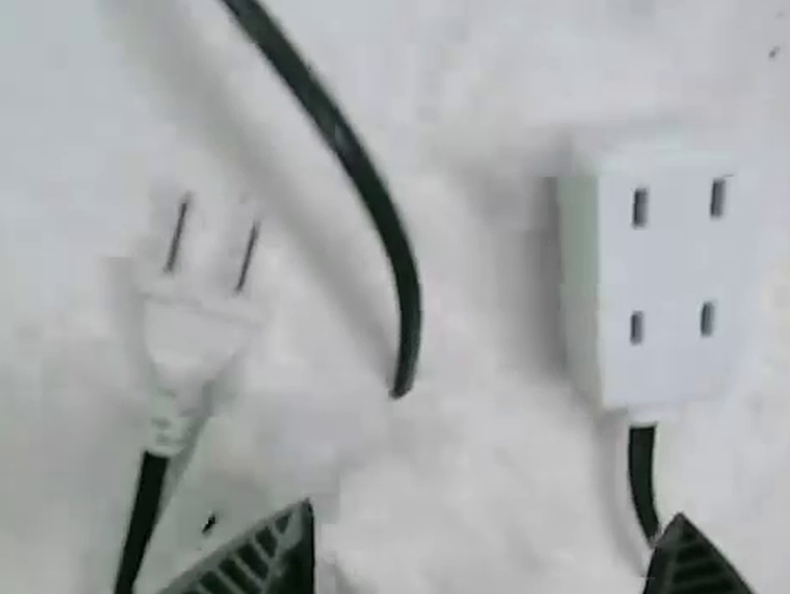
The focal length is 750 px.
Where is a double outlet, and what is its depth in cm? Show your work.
Position in the image: (654, 282)
Edge pixels: (660, 139), (660, 407)
Span in pixels = 407 - 139 = 268 px
True span ~ 4.7 cm
Depth = focal length * true span / span in pixels = 750 * 4.7 / 268 = 13.2 cm
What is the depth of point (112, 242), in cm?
13.4
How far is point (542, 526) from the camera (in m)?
0.166
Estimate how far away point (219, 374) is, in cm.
14.7
